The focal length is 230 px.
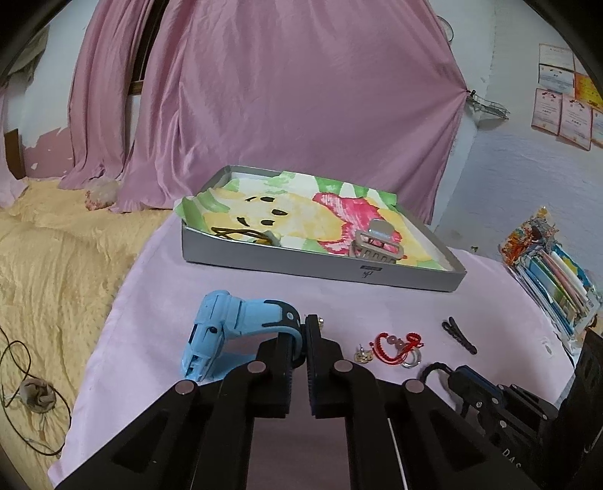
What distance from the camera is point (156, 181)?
0.71 meters

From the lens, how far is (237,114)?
79.0 cm

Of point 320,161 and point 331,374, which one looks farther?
point 320,161

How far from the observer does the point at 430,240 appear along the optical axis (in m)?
0.34

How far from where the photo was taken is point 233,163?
2.920 feet

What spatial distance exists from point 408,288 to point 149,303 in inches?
10.74

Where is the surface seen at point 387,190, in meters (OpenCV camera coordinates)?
(0.447, -0.364, 1.062)

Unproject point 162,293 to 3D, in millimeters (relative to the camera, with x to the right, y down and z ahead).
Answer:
(-112, 26, 168)

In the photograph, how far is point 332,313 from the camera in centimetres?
19.9

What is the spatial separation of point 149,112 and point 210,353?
1.07 meters

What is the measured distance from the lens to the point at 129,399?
9.4 centimetres

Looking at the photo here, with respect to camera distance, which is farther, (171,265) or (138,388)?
(171,265)

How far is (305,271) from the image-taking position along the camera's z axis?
22.1cm

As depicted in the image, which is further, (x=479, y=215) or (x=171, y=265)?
(x=479, y=215)

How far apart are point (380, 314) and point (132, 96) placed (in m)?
1.47

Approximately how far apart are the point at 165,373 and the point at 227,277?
105mm

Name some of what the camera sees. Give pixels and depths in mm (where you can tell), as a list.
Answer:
- light blue watch (225, 328): 98 mm
- yellow blanket (56, 264)
- dark cord (241, 234)
- grey tray (320, 264): 214 mm

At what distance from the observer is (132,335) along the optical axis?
127mm
